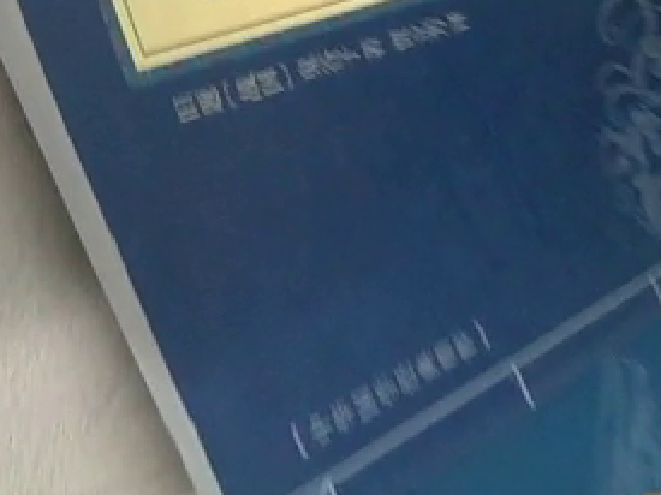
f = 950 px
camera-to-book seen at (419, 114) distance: 187 millimeters
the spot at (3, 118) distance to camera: 167 millimeters
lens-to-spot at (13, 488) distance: 159 millimeters
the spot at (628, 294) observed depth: 214 millimeters
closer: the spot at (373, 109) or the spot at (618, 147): The spot at (373, 109)
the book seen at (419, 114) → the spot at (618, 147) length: 57 millimeters
